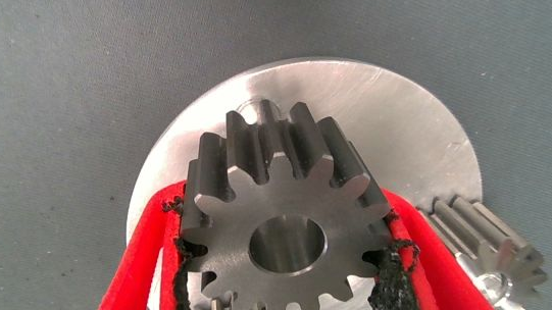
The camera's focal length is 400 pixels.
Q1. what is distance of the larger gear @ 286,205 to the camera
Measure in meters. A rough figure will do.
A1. 0.08 m

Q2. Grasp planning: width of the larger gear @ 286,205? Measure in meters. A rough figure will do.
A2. 0.04 m

